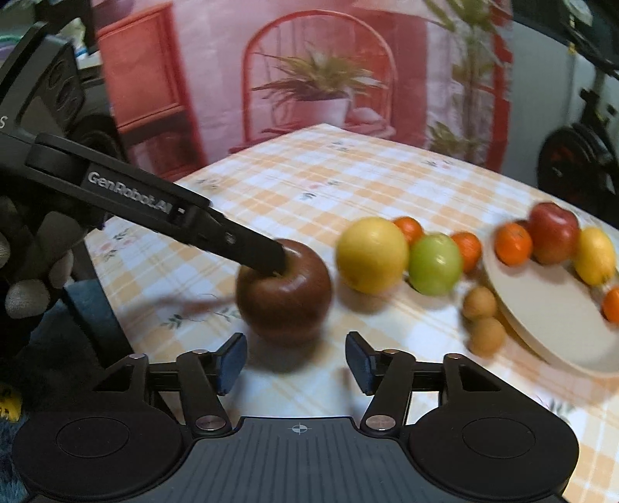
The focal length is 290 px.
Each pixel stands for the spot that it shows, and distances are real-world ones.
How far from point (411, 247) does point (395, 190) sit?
0.152 metres

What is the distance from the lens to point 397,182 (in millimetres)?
364

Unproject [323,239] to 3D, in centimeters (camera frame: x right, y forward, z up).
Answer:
(2.6, 28.3, 3.2)

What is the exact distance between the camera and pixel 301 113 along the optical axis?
2.144ft

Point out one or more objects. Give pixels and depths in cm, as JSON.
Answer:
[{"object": "apple", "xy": [284, 290], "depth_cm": 15.3}]

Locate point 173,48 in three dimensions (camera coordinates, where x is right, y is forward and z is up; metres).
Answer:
(-0.283, 0.470, 0.514)

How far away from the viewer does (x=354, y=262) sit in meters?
0.197

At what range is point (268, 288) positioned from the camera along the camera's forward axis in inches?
6.06

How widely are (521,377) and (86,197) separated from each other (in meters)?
0.257

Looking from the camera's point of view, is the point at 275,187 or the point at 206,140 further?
the point at 206,140

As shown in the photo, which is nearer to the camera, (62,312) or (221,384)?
(221,384)

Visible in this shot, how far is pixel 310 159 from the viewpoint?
0.451 meters

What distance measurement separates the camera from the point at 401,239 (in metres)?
0.199

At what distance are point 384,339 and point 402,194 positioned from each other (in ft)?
0.722

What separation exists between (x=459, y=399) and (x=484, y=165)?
1.067m

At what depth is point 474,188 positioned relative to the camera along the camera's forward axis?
0.344 metres

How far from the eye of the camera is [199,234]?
0.366 ft

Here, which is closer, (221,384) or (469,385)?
(469,385)
